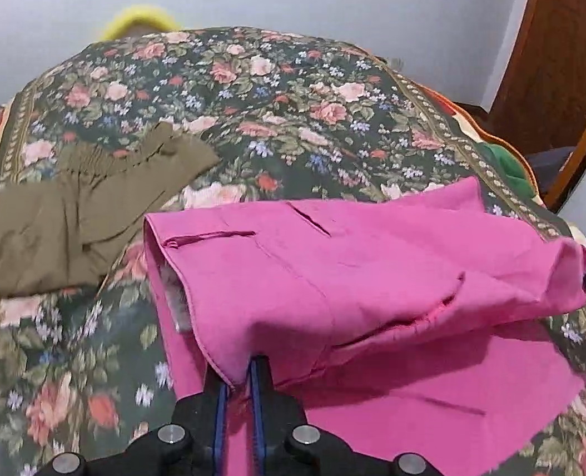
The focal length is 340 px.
**Question:** How far from the camera would you say the tan cloth near (39, 234) is?
**Answer:** 29.9 cm.

**Question:** Is the gap between the camera and the floral bedspread near (238, 80) smaller than 100 cm? Return a boolean.
**Answer:** True

**Question:** Quick check: how far is the floral bedspread near (238, 80) from the tan cloth near (39, 234)?
**Answer:** 42.6 cm.

**Question:** Which sits in front relative to the camera, the spot at pixel (196, 374) or the spot at pixel (212, 143)?
**Answer:** The spot at pixel (196, 374).

**Question:** Of the spot at pixel (184, 44) and the spot at pixel (69, 391), which is a longer way from the camera?
**Answer:** The spot at pixel (184, 44).

**Question:** In terms of distance to the camera, which is greater: the spot at pixel (160, 410) or the spot at pixel (239, 340)?
**Answer:** The spot at pixel (160, 410).

